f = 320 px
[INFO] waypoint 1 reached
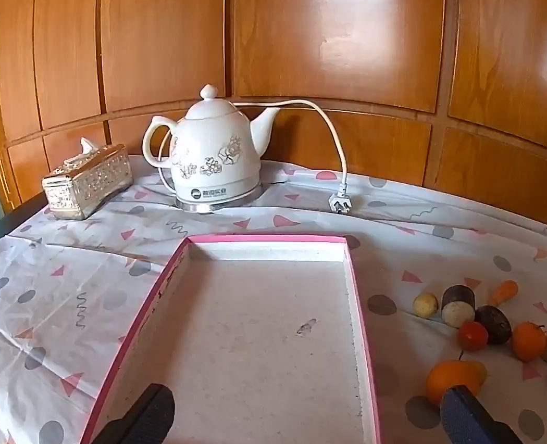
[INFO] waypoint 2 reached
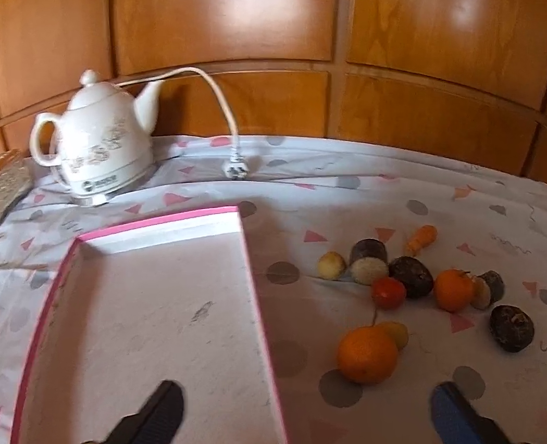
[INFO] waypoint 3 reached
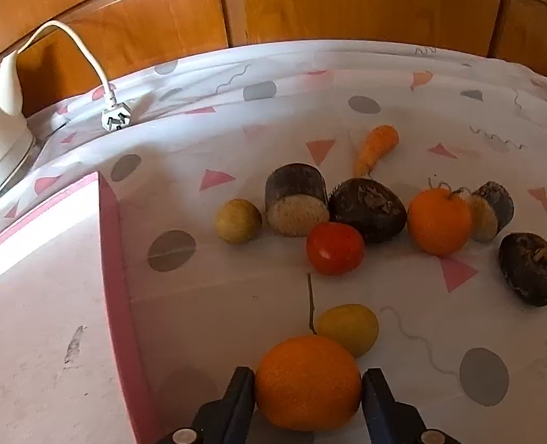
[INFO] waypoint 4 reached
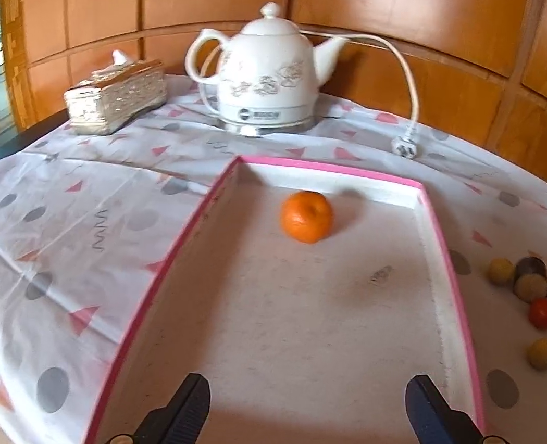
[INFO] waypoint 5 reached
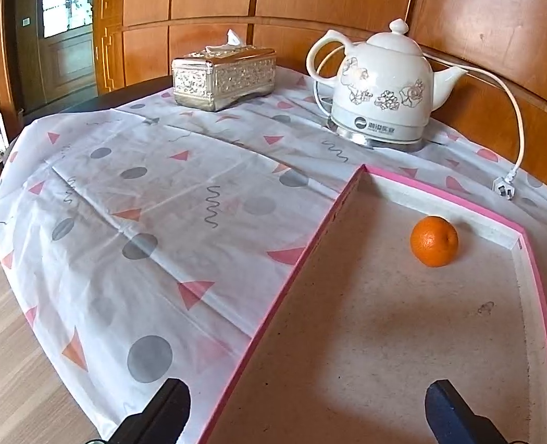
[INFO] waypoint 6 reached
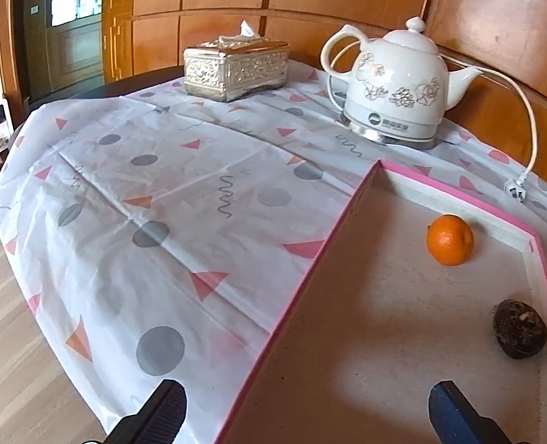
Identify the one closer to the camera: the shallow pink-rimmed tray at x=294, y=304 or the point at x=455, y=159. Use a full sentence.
Comparing how far the shallow pink-rimmed tray at x=294, y=304 and the point at x=455, y=159 are from the camera, the nearer is the shallow pink-rimmed tray at x=294, y=304.

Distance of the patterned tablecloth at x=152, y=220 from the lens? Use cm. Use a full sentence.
In this image, the depth of the patterned tablecloth at x=152, y=220 is roughly 25.3 cm.

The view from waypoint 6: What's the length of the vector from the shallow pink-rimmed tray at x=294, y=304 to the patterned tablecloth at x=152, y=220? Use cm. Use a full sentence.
Taking depth into account, the shallow pink-rimmed tray at x=294, y=304 and the patterned tablecloth at x=152, y=220 are 15.1 cm apart.

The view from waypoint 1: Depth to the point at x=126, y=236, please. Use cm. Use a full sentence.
The camera's distance to the point at x=126, y=236 comes out to 45.2 cm.

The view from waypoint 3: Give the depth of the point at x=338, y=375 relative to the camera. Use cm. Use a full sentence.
From where the picture was taken, the point at x=338, y=375 is about 9.7 cm away.

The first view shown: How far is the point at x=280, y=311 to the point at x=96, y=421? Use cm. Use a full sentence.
The vector from the point at x=280, y=311 to the point at x=96, y=421 has a length of 18.8 cm.

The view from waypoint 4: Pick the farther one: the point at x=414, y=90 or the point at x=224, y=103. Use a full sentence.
Between the point at x=414, y=90 and the point at x=224, y=103, the object deeper in the scene is the point at x=224, y=103.

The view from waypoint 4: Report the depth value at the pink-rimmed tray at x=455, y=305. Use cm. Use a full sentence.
The camera's distance to the pink-rimmed tray at x=455, y=305 comes out to 17.4 cm.

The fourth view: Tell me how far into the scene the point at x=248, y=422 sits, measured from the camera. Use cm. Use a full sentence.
Judging by eye, the point at x=248, y=422 is 13.8 cm from the camera.

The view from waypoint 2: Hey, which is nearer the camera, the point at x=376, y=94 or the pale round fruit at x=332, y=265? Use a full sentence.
Of the point at x=376, y=94 and the pale round fruit at x=332, y=265, the lower depth value goes to the pale round fruit at x=332, y=265.

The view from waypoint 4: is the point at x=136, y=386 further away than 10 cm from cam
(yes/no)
Yes

